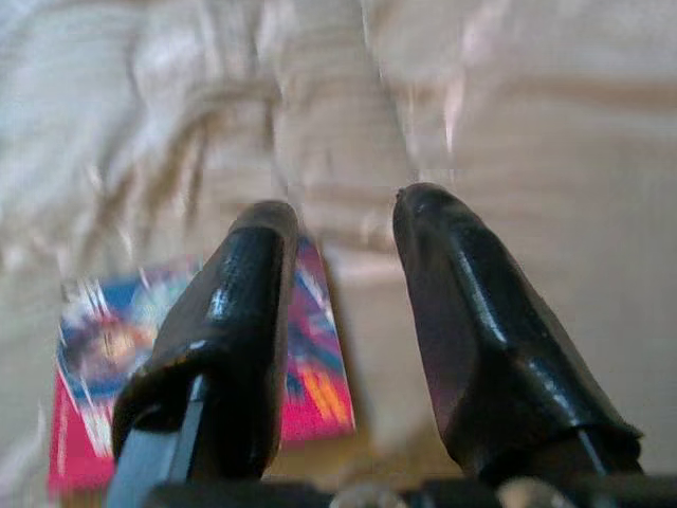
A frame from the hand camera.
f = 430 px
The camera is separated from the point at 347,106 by 42.1 centimetres.
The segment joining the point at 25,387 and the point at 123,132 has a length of 25.1 centimetres.
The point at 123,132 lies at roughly 42.9 centimetres from the camera.
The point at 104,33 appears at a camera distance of 50.9 centimetres.
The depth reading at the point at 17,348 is 33.0 centimetres.
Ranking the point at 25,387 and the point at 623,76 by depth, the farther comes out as the point at 25,387.
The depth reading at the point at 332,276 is 33.1 centimetres.
